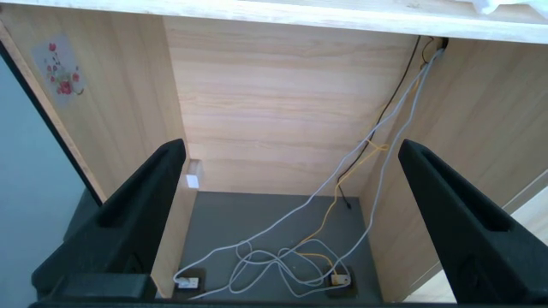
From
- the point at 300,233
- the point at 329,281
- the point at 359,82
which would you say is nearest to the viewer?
the point at 359,82

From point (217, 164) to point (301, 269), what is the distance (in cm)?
50.9

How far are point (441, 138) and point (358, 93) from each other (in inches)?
11.06

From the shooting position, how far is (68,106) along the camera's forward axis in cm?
43.6

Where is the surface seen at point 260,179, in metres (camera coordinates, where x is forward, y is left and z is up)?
(1.224, 0.051, -0.064)

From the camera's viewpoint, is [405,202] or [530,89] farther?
[405,202]

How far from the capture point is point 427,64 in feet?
2.644

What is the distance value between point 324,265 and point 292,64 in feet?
2.388

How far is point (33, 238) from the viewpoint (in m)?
1.156

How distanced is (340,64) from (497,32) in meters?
0.576

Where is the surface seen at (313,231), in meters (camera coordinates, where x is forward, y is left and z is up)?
(1.187, -0.164, -0.272)

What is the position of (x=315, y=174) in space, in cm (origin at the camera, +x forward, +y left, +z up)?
(120.7, -17.5, -4.6)

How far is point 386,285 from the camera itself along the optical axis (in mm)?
1030

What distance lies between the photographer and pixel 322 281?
3.518ft

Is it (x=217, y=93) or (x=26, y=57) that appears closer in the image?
(x=26, y=57)

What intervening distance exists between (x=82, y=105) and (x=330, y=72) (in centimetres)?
65.3

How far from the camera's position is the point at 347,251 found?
1139 mm

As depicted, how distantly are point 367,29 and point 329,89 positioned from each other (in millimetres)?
630

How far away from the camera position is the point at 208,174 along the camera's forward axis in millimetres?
1200

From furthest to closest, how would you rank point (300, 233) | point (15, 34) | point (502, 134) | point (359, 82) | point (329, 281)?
point (300, 233)
point (329, 281)
point (359, 82)
point (502, 134)
point (15, 34)

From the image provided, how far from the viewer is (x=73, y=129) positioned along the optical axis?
0.453 m

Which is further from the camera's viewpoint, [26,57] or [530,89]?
[530,89]

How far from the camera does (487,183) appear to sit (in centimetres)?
62.1
